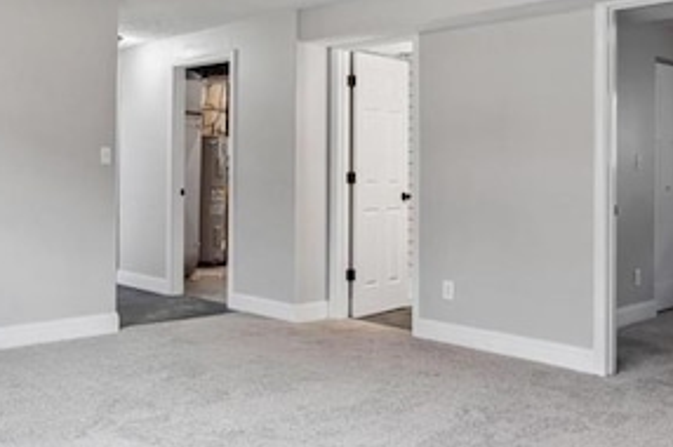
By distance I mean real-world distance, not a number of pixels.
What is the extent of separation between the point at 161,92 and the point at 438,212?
9.97 feet

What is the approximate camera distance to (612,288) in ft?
14.8

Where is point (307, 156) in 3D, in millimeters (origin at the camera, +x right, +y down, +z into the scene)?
(-221, -498, 5753)

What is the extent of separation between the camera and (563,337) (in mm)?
4650

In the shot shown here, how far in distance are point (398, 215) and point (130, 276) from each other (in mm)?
2726

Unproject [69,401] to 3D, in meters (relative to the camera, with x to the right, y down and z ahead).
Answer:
(-1.27, 0.83, 3.75)

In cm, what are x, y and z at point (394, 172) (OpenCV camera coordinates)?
(45, -42, 639)

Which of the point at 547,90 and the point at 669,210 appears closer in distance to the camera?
the point at 547,90

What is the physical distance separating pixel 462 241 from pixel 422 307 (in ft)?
1.77

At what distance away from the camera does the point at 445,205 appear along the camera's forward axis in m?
5.19

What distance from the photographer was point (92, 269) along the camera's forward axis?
5.24 m

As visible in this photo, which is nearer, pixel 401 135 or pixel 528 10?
pixel 528 10

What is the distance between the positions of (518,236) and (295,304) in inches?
68.7

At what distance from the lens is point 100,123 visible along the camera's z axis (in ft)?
17.1

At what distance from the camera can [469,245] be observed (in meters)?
5.08

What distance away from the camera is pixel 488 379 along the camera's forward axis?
4.29 meters

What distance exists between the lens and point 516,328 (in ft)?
16.0

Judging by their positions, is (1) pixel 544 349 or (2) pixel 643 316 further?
(2) pixel 643 316

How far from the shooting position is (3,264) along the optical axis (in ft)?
15.7

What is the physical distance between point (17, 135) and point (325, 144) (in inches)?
86.2

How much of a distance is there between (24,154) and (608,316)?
3577 mm
